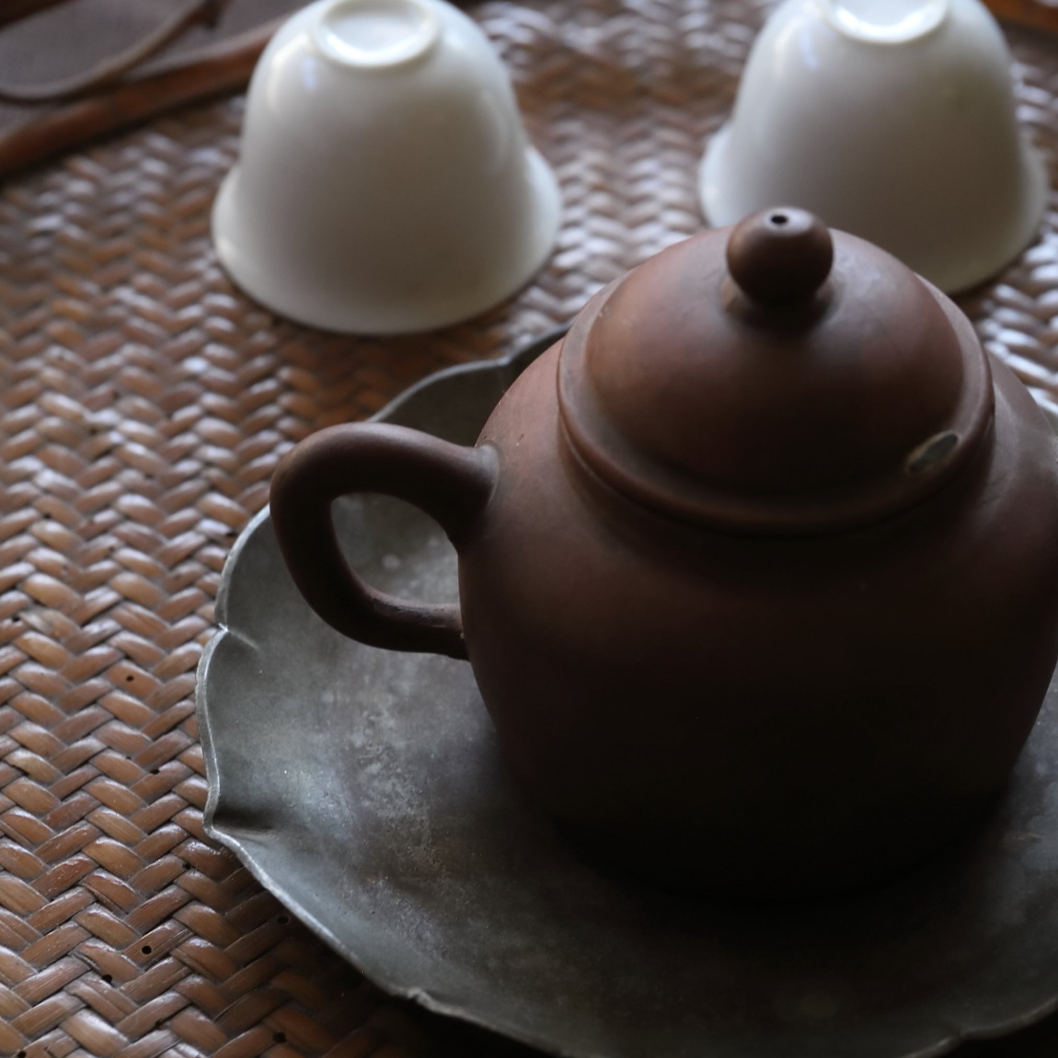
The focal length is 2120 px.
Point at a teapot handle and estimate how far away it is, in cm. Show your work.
Pixel: (389, 476)
Opposite edges: (375, 423), (379, 645)
Size in the image = √((379 − 375)² + (645 − 423)²) = 222 px
True size ≈ 3.2 cm
Depth = focal length × true size ÷ size in the image = 2120 × 3.2 ÷ 222 = 30.6 cm
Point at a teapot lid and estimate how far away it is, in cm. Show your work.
Pixel: (774, 379)
Opposite edges: (559, 376), (990, 385)
Size in the image = √((990 − 559)² + (385 − 376)²) = 431 px
True size ≈ 5.8 cm
Depth = focal length × true size ÷ size in the image = 2120 × 5.8 ÷ 431 = 28.5 cm
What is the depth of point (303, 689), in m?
0.354
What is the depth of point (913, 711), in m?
0.288
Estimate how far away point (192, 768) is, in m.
0.362
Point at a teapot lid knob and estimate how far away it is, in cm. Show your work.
Pixel: (780, 255)
Opposite edges: (727, 263), (832, 246)
Size in the image = √((832 − 727)² + (263 − 246)²) = 106 px
True size ≈ 1.4 cm
Depth = focal length × true size ÷ size in the image = 2120 × 1.4 ÷ 106 = 28.0 cm
